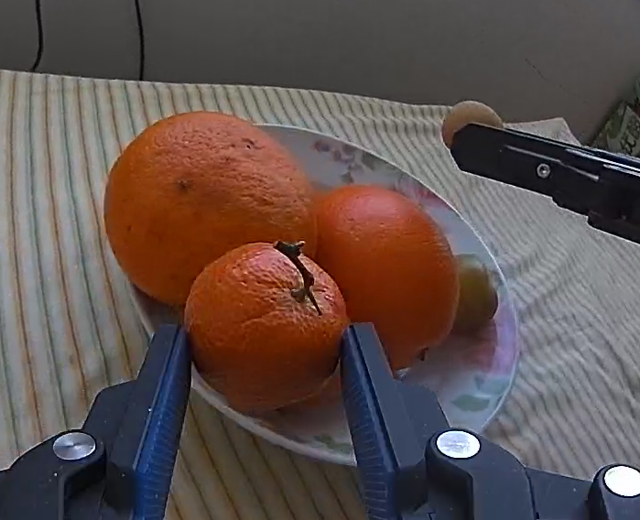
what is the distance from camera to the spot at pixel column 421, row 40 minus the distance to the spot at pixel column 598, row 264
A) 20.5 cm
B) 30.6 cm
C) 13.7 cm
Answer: A) 20.5 cm
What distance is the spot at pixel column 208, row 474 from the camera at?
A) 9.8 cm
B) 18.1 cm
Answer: B) 18.1 cm
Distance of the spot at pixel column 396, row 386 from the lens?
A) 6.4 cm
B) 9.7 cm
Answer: B) 9.7 cm
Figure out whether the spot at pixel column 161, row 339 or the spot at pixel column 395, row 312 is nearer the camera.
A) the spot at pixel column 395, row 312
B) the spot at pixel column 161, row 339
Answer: B) the spot at pixel column 161, row 339
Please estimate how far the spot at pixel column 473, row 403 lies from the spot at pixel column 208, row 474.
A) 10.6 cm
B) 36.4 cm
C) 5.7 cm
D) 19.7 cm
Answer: A) 10.6 cm
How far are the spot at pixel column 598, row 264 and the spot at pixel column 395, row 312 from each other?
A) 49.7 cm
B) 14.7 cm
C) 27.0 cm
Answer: C) 27.0 cm
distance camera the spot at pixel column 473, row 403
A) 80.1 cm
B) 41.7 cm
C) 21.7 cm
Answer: C) 21.7 cm
